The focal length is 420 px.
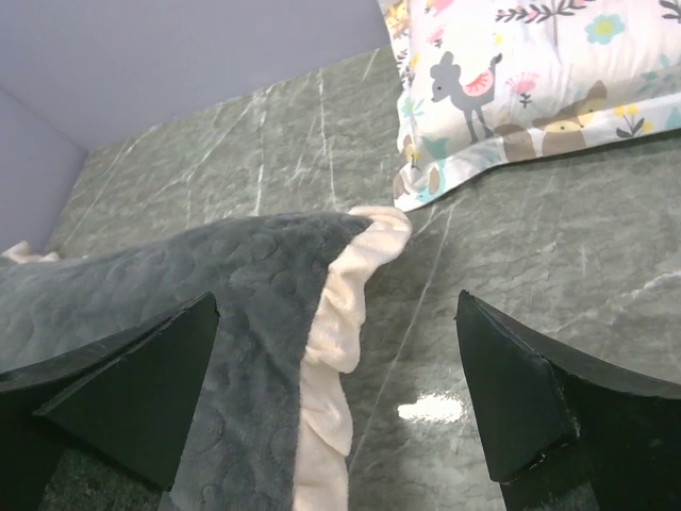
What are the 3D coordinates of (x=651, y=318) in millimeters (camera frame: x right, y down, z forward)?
(224, 48, 307)

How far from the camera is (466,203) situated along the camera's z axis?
416 mm

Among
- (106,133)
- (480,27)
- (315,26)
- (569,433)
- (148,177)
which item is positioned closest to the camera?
(569,433)

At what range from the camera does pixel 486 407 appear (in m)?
0.117

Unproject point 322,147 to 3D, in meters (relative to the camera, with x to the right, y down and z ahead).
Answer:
(-0.034, -0.138, 0.544)

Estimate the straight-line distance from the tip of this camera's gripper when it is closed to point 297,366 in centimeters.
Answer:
15.4

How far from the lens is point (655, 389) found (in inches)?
2.72

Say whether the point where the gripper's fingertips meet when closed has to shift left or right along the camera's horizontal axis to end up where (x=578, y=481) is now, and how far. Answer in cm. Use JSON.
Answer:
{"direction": "right", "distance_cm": 4.5}

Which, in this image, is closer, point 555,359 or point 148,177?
point 555,359

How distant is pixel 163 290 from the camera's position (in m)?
0.295

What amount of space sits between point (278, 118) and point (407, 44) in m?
0.213

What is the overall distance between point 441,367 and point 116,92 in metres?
0.707

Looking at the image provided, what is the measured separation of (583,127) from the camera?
35.6 cm

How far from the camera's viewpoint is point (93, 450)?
0.080m

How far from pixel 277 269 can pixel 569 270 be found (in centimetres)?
24.0

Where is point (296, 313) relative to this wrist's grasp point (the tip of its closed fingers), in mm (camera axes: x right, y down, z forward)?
(-32, 24, 150)

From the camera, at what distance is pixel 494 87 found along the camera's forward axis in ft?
1.198

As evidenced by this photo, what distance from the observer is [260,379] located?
0.271m

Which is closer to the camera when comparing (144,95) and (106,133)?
(144,95)

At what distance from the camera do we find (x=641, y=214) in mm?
342

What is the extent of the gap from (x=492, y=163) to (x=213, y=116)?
0.488 m

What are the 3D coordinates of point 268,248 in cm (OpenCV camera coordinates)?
(-6.0, -0.4, 31.5)

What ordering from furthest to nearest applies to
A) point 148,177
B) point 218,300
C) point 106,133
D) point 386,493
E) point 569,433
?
point 106,133 > point 148,177 > point 386,493 > point 218,300 > point 569,433

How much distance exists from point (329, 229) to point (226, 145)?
1.235ft

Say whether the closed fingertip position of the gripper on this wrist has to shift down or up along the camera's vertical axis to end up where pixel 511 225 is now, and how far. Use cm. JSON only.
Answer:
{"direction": "up", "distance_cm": 4.5}

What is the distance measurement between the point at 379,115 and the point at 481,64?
0.570ft

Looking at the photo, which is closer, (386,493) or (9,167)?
(386,493)
